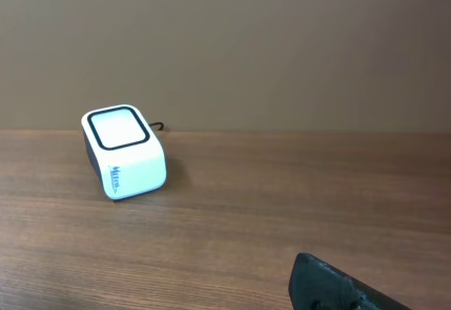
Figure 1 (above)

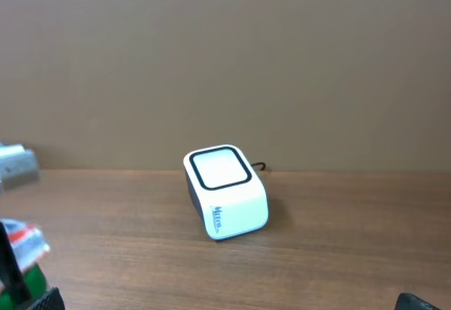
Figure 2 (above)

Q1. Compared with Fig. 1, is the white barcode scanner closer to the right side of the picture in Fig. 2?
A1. yes

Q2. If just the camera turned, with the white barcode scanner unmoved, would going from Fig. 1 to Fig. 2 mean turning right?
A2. no

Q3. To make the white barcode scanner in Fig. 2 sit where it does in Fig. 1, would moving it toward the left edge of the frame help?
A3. yes

